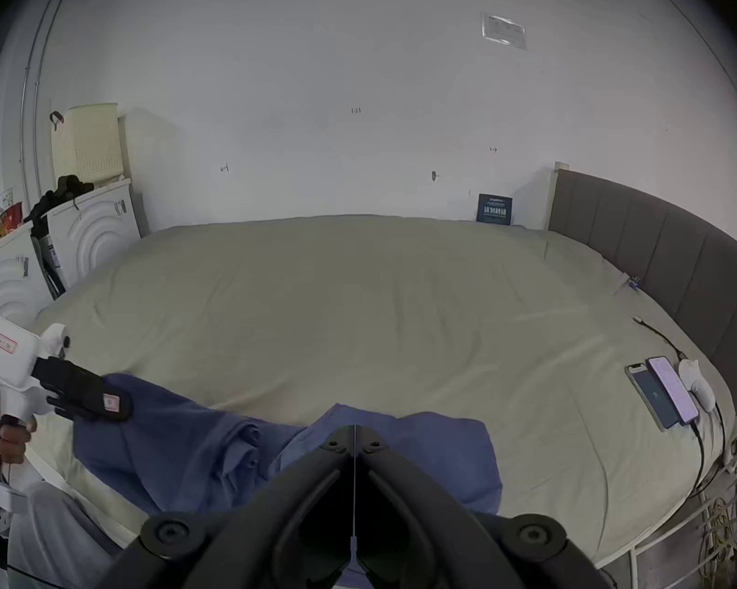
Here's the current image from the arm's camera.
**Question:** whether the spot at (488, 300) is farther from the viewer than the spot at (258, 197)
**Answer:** no

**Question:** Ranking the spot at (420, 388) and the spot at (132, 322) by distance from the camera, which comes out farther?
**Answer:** spot at (132, 322)

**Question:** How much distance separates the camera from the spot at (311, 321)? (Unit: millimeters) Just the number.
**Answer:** 412

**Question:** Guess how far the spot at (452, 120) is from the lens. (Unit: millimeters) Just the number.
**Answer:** 936

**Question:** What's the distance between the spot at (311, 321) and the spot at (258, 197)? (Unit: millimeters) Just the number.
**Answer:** 978

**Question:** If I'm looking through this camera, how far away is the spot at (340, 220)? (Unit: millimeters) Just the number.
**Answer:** 1019

